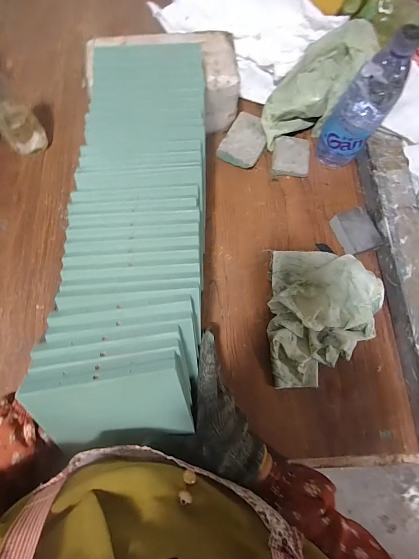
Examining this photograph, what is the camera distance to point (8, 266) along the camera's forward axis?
430 mm

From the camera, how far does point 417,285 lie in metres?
0.427

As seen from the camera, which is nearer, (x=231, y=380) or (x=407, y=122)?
(x=231, y=380)

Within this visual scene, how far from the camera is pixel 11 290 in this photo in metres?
0.420

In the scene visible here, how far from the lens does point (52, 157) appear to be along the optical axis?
484 mm

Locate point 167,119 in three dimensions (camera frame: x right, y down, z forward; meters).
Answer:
(-0.052, -0.193, 0.351)

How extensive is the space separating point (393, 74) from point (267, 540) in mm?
509

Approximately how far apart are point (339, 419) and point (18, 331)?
18.57 inches

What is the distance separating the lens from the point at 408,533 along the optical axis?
106.9cm

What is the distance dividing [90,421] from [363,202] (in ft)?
1.677

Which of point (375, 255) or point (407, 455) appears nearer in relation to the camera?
point (407, 455)

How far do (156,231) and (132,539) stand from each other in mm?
261

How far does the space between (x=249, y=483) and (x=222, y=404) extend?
81 millimetres

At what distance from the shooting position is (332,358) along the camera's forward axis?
1.381ft

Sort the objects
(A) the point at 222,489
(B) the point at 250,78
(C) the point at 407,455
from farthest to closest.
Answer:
1. (B) the point at 250,78
2. (C) the point at 407,455
3. (A) the point at 222,489

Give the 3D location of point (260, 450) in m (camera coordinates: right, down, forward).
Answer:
(0.056, 0.192, 0.324)

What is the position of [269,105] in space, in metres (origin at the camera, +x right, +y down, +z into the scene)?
(0.097, -0.285, 0.487)

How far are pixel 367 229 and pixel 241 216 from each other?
19.2 cm

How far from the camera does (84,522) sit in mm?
186

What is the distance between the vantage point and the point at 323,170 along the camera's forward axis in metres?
0.520

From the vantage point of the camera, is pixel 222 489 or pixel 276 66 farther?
pixel 276 66

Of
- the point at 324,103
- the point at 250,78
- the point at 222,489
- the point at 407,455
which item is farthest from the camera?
the point at 250,78

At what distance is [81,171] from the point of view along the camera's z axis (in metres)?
0.325
